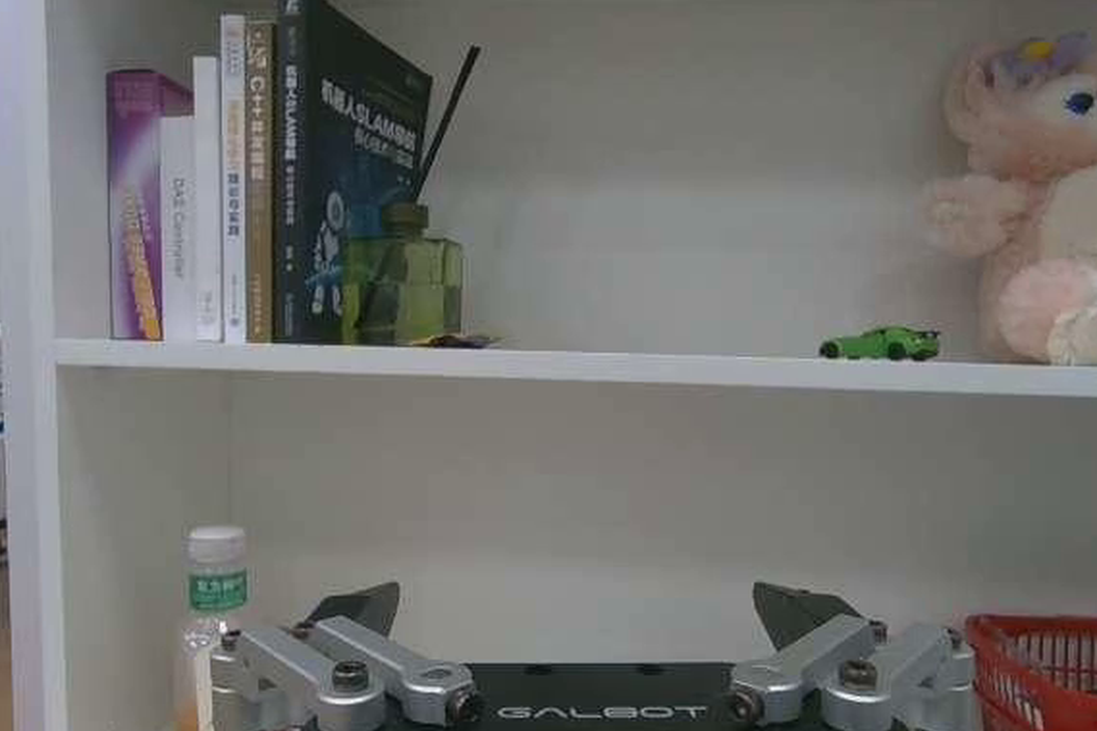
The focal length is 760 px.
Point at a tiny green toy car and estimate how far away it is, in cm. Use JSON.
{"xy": [880, 344], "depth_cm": 52.9}
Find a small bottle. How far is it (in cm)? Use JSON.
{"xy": [213, 593], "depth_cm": 56.1}
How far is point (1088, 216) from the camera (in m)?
0.558
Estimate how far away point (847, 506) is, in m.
0.712
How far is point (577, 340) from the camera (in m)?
0.726
